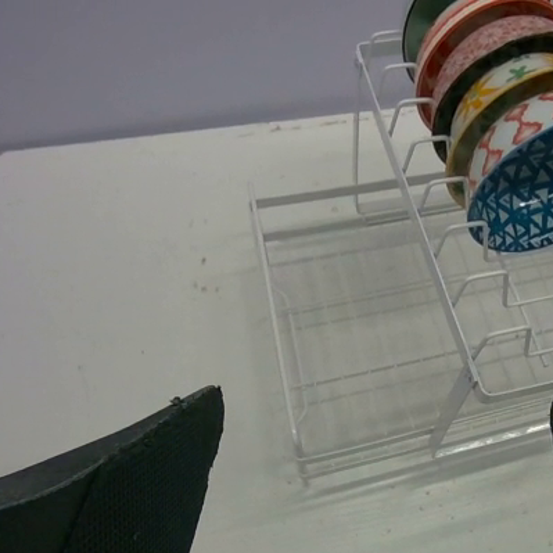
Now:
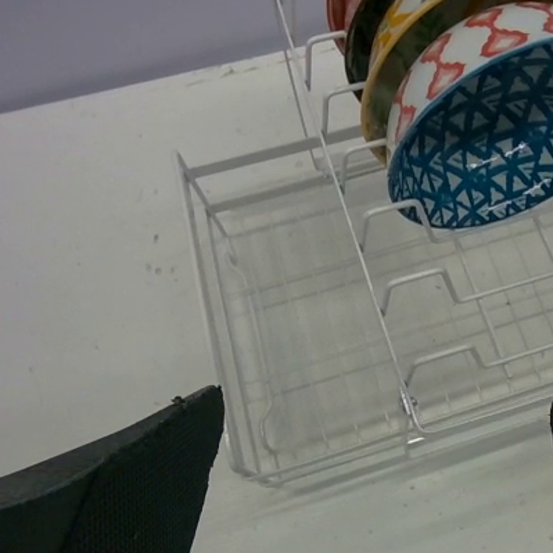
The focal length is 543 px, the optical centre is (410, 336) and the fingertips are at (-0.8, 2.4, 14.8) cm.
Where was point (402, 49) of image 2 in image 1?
[487, 112]
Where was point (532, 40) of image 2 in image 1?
out of view
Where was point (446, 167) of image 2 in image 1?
[498, 204]
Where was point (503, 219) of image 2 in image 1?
[538, 248]
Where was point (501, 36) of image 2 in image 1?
out of view
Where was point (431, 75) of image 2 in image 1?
[514, 130]
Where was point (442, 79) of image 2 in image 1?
[525, 132]
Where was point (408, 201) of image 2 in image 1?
[478, 222]
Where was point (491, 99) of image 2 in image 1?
[536, 157]
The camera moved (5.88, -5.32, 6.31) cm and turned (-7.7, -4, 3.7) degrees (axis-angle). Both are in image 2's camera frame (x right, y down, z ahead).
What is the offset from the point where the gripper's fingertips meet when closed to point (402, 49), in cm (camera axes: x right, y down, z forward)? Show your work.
In image 1: (487, 112)
Lens distortion: small
With the camera's turn undone = (487, 112) rotated by (7.7, 4, -3.7) degrees = (515, 11)
Shift in x = 515 - 402 = 113 px
Pixels from centre = 515 - 410 = 105 px
Depth = (focal length * move right - pixels from centre * move ahead) / shift = (543 * 5.88 - 105 * 6.31) / 113 = (3192.84 - 662.55) / 113 = 2530.29 / 113 = 22.4 cm
Right of the camera ~ -0.3 cm
Down from the camera ~ -12.0 cm
From the fingertips = (right, down, depth) - fingertips = (-0.3, -12.0, 22.4) - (-0.8, 2.4, 14.8) = (0.5, -14.4, 7.6) cm
Would the fingertips close on that exact spot? no
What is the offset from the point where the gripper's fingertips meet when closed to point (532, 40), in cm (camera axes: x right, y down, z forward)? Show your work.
In image 1: out of view, so can't triangulate
Estimated depth ~ 18.6 cm
Right of the camera ~ 4.2 cm
Down from the camera ~ -10.3 cm
From the fingertips = (right, down, depth) - fingertips = (4.2, -10.3, 18.6) - (-0.8, 2.4, 14.8) = (5.0, -12.7, 3.8) cm
Would the fingertips close on that exact spot? no
